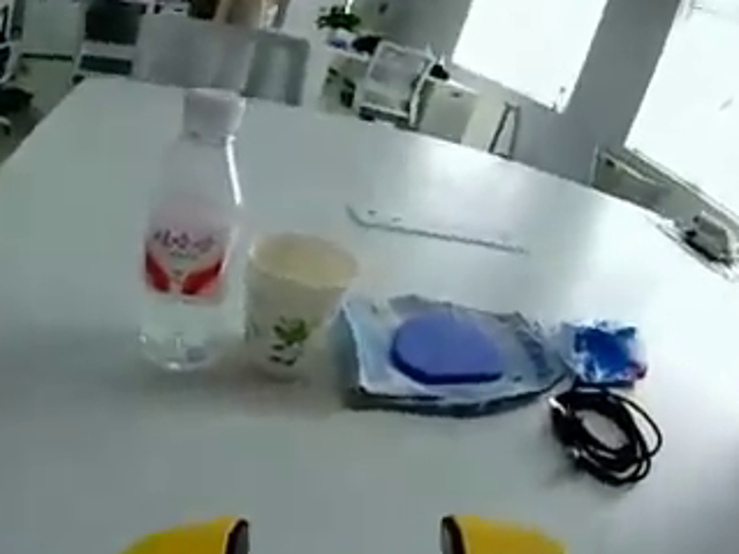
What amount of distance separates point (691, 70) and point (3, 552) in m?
3.384

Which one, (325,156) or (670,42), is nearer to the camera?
(325,156)

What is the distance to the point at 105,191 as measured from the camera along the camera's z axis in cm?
47.2

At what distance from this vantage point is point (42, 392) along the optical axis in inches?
9.43

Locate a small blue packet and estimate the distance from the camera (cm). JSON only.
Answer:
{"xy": [601, 353], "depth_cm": 49.1}

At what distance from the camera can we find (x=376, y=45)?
10.534ft

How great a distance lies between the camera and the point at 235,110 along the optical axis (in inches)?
9.28

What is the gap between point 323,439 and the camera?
291mm

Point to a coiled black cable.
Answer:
(605, 432)

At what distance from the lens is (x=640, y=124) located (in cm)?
270.0

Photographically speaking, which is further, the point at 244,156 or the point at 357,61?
the point at 357,61

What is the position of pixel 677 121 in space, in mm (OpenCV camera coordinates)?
(1887, -973, 2463)

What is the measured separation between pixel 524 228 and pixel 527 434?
52.9 cm

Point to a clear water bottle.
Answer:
[191,239]

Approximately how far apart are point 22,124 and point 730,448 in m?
3.446

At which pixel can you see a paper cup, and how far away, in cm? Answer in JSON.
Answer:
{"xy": [295, 302], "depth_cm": 28.9}

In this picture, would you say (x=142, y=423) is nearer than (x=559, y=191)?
Yes

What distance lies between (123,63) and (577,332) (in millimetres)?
2572

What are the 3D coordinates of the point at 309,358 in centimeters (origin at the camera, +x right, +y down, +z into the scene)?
(-4.1, 5.5, 32.7)

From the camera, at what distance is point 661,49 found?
2479 millimetres

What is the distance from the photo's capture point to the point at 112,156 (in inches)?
21.75

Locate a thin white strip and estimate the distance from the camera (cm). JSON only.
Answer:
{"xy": [438, 226], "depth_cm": 68.1}
